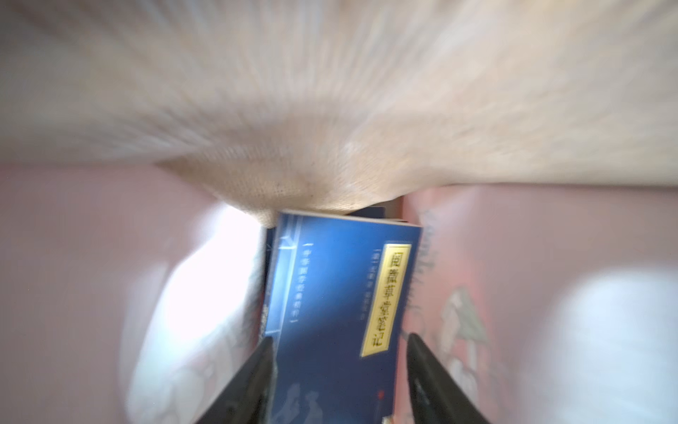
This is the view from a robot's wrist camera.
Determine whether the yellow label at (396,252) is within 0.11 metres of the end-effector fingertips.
Yes
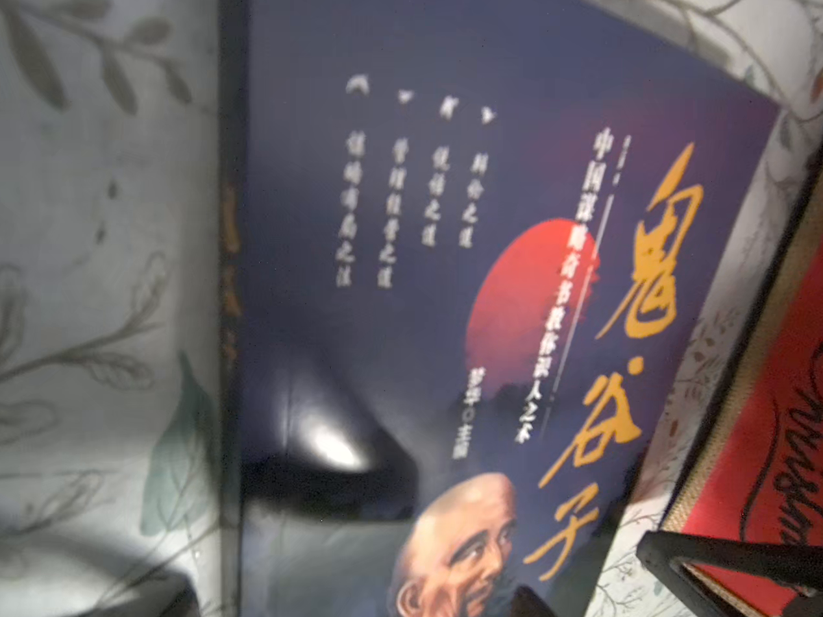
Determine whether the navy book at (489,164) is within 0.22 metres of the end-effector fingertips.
Yes
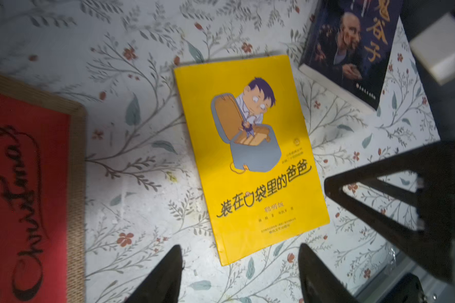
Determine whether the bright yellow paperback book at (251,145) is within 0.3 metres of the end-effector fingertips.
Yes
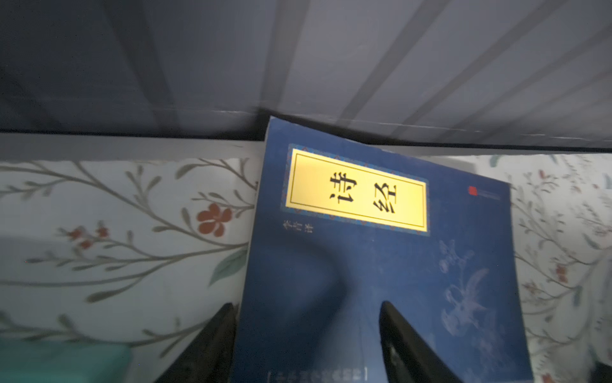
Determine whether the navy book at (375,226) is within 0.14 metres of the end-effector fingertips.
Yes
